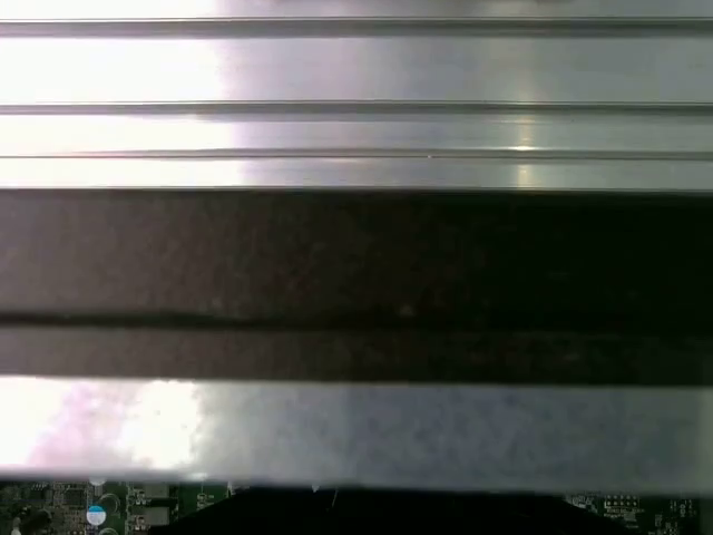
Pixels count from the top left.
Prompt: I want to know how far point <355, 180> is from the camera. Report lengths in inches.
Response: Approximately 8.0 in

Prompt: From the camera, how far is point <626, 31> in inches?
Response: Approximately 7.9 in

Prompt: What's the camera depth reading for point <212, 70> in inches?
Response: Approximately 8.1 in

